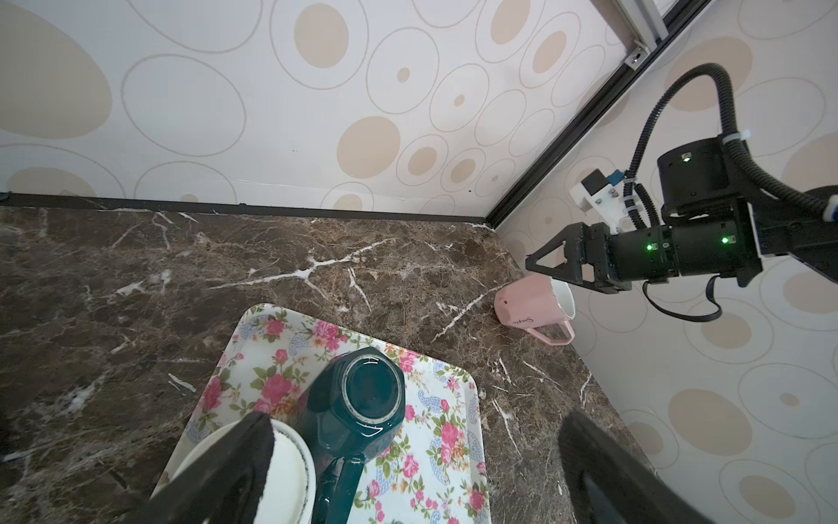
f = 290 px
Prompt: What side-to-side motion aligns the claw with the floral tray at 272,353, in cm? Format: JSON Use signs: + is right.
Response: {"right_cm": -14.4}

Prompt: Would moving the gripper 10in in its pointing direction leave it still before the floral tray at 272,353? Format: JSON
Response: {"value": false}

